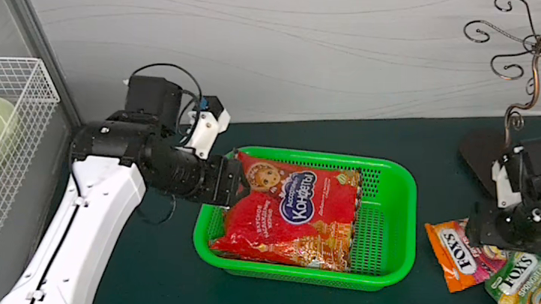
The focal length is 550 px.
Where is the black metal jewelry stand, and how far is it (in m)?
(539, 47), 0.917 m
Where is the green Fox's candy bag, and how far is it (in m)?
(539, 294), 0.936 m
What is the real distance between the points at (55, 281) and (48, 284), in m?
0.006
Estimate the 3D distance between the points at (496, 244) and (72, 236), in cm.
56.2
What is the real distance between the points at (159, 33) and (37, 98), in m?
0.364
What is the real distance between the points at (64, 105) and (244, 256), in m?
0.562
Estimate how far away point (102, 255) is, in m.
0.516
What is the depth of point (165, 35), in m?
1.098
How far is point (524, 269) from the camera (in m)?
0.965
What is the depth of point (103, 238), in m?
0.517
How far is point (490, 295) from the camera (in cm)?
94.8
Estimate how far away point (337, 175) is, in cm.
103.0
